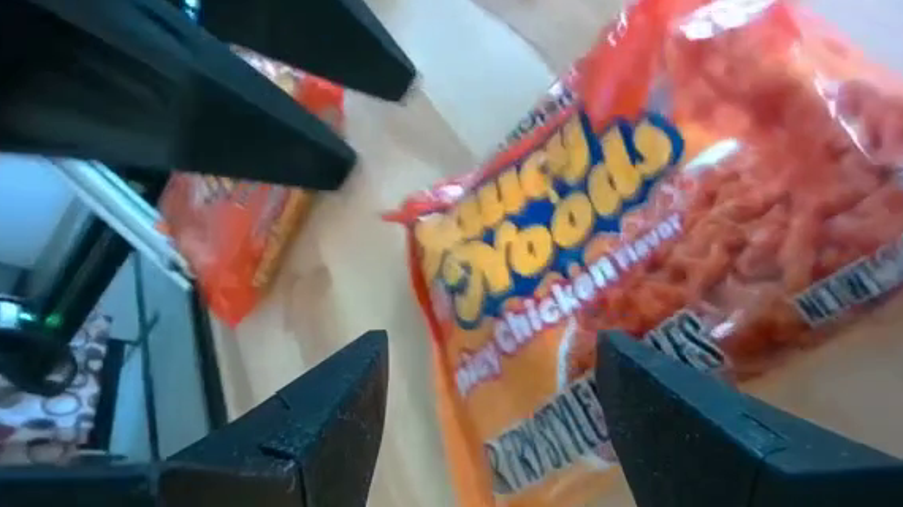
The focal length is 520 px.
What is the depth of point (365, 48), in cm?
14.2
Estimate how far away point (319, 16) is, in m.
0.140
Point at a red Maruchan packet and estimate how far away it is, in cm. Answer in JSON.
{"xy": [716, 198], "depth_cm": 10.8}
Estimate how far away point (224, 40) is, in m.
0.154
